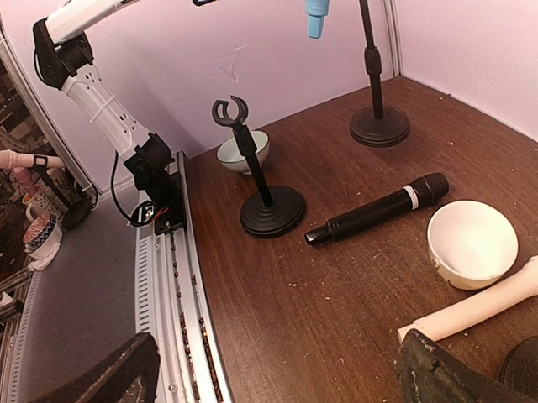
Question: Compared with panning right, does panning the camera left carry more or less chance of the black microphone blocking the middle of the view?
[A] less
[B] more
Answer: A

Question: Would shoving the black microphone rightward bring it closer to the middle of the picture?
[A] yes
[B] no
Answer: B

